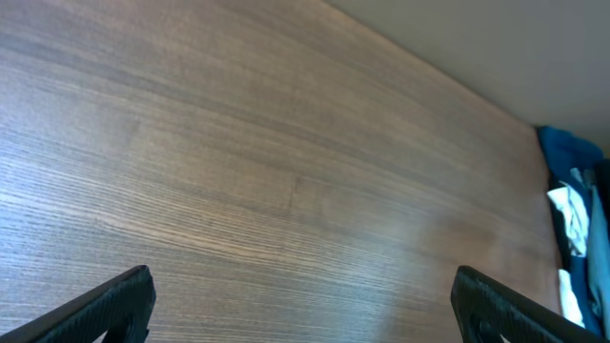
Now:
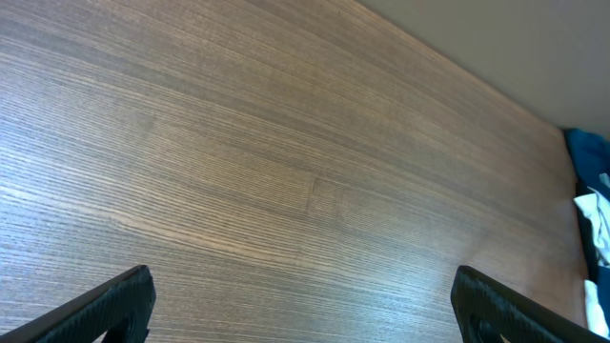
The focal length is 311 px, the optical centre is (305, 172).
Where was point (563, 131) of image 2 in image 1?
[536, 128]
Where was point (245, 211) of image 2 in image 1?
[229, 210]
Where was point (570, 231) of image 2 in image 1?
[544, 223]
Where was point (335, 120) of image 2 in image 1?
[316, 122]
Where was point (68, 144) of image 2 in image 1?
[53, 148]
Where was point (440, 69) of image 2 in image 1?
[417, 71]
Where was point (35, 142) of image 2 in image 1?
[20, 147]
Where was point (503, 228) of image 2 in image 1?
[480, 222]
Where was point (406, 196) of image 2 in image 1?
[386, 193]
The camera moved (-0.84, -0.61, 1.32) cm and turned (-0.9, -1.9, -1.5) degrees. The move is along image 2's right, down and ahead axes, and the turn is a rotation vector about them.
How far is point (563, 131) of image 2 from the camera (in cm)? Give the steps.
Same point in image 1: (536, 128)
Lens distortion: small
Corrected for the turn = (536, 128) rotated by (0.9, 1.9, 1.5) degrees = (554, 128)
Parallax in x = 554 - 563 = -9 px, too small to triangulate
Depth by eye ≈ 62.1 cm
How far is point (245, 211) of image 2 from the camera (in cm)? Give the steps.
Same point in image 1: (229, 210)
Lens distortion: small
Corrected for the turn = (229, 210) rotated by (0.9, 1.9, 1.5) degrees = (239, 203)
Parallax in y = 203 - 211 = -8 px, too small to triangulate
Depth by eye ≈ 28.8 cm
